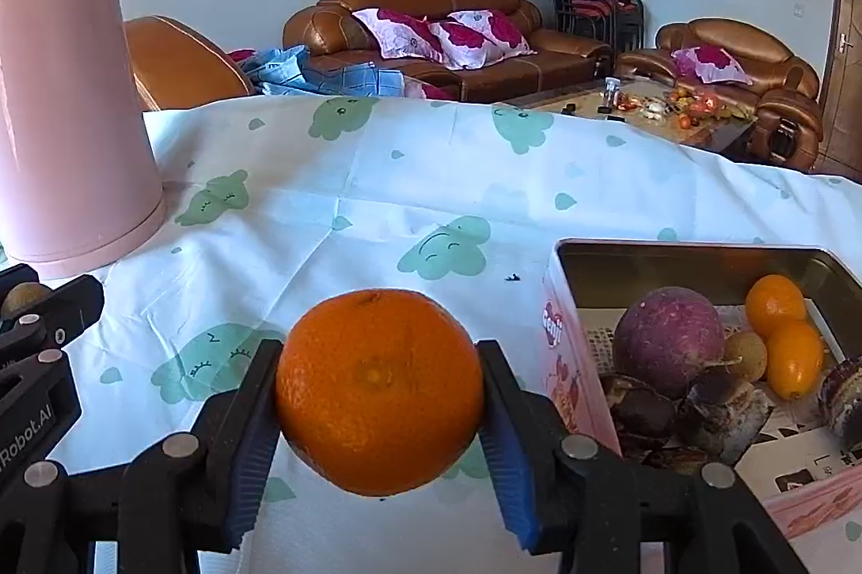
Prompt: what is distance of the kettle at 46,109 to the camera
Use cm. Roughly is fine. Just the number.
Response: 24

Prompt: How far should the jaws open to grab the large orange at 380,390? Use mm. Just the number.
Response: 42

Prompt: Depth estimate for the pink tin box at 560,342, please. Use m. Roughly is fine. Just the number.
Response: 0.19

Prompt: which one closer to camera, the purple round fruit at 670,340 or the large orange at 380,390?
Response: large orange

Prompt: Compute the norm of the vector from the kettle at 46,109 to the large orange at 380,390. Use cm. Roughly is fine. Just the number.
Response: 28

